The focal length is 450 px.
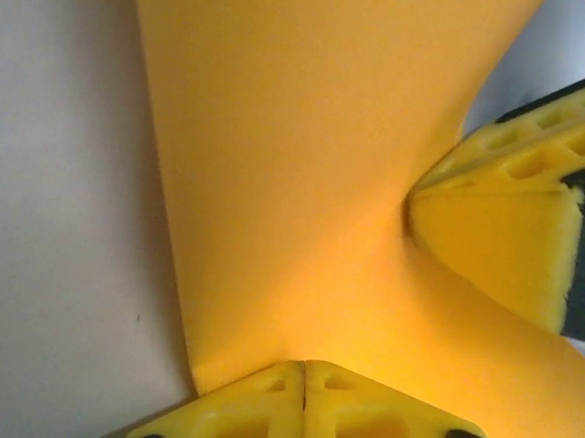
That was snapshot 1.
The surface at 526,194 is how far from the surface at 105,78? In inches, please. Somewhere around 3.1 in.
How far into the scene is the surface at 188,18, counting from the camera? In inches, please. Depth: 2.5 in.
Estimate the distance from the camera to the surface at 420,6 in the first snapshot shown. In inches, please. The depth is 3.9 in.
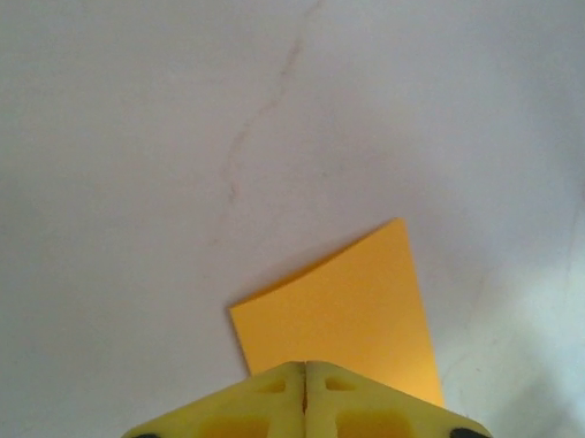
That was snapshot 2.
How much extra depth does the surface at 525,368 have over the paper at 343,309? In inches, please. Depth difference is 3.6 in.
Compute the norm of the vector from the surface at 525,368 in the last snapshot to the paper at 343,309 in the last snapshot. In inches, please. approx 6.5 in
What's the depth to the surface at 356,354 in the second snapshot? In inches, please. The camera is 7.9 in from the surface at 356,354 in the second snapshot.
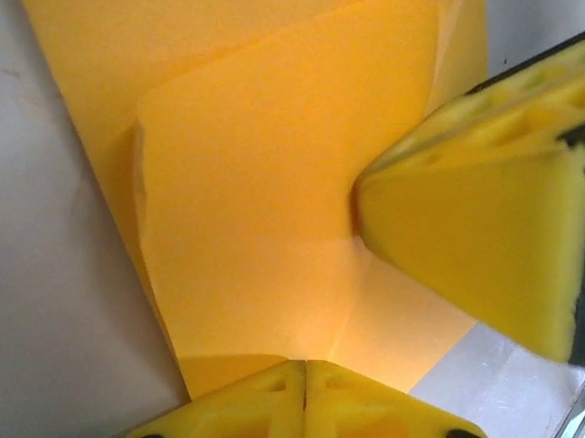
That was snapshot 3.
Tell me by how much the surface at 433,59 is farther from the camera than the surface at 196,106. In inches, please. The surface at 433,59 sits 1.3 in further back.
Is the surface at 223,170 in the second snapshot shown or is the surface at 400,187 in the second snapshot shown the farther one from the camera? The surface at 400,187 in the second snapshot shown sits farther back.
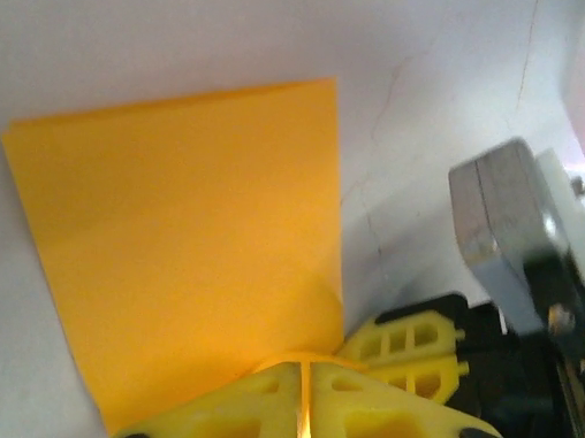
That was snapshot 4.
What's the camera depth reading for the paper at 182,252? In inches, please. Maybe 5.7 in.
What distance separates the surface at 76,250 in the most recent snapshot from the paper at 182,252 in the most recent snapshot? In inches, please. Around 1.2 in.
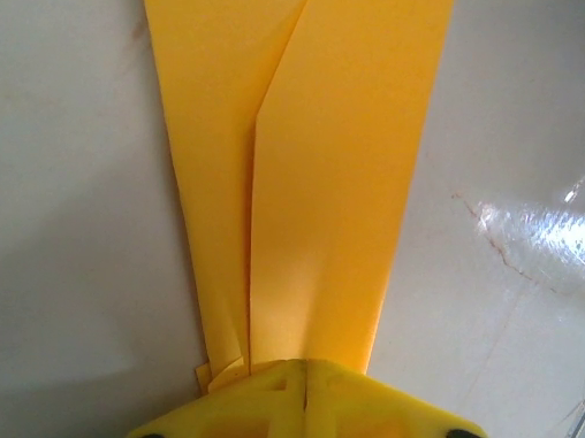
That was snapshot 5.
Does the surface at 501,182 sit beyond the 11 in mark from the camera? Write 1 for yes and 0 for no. 0
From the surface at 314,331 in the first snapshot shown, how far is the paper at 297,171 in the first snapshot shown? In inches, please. Straight line: 1.4 in.
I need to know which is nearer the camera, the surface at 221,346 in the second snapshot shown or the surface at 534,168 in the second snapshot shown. The surface at 221,346 in the second snapshot shown is the nearer one.
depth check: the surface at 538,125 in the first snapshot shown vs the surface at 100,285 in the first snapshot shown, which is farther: The surface at 538,125 in the first snapshot shown is deeper.
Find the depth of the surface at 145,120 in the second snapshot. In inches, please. It's about 5.8 in away.
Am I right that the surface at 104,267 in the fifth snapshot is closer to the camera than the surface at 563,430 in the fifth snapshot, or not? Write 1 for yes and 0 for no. 1
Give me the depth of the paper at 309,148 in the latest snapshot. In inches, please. Close to 3.2 in.
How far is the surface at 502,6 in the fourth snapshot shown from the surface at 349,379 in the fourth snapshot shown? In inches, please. I get 8.5 in.
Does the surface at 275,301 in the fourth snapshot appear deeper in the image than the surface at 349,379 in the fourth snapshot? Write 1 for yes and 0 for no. 1
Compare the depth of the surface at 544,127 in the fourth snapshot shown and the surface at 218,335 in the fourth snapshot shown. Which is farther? That would be the surface at 544,127 in the fourth snapshot shown.
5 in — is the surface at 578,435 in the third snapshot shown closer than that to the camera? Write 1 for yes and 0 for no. 0
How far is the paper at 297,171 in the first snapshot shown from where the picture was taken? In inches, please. The paper at 297,171 in the first snapshot shown sits about 3.3 in away.
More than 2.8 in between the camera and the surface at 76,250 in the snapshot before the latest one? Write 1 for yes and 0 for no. 1
